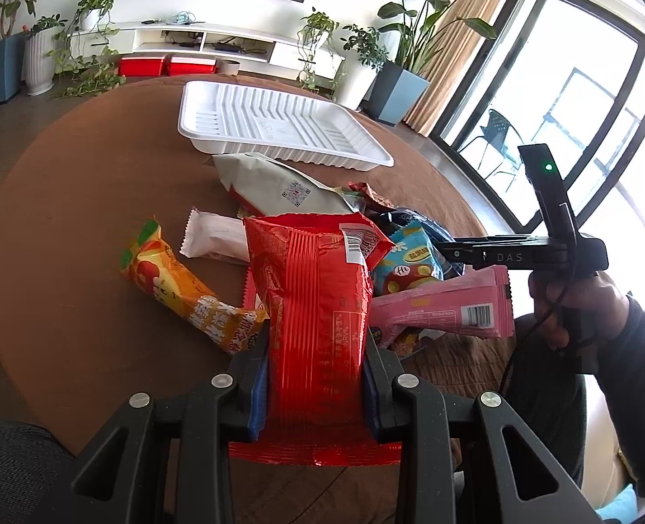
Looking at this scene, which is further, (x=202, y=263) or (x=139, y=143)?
(x=139, y=143)

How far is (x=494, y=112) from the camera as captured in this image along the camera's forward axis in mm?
2037

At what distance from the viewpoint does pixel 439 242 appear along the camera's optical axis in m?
0.247

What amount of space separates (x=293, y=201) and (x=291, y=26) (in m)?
2.316

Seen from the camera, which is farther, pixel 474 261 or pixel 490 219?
pixel 490 219

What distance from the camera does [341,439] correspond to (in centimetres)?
8.1

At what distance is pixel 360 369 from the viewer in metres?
0.087

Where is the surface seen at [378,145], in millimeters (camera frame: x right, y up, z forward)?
(89, 183, 410)

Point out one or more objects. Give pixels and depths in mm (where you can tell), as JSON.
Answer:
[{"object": "white bag", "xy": [278, 184], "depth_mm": 213}, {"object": "red snack bag", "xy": [314, 293], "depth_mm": 96}, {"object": "pink pack", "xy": [449, 311], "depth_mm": 167}, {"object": "orange bag", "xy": [178, 293]}]

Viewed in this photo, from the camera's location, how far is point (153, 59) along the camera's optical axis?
1.322 m

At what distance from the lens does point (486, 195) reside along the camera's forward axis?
88.95 inches

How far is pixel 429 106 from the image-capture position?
228.9cm

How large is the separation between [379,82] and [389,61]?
0.232 meters

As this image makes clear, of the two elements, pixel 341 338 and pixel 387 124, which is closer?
pixel 341 338

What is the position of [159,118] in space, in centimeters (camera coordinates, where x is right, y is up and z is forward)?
(-24.8, 22.0, 33.4)

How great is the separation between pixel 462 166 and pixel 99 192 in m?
2.876

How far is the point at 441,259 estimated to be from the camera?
0.758 feet

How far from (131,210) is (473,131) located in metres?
2.977
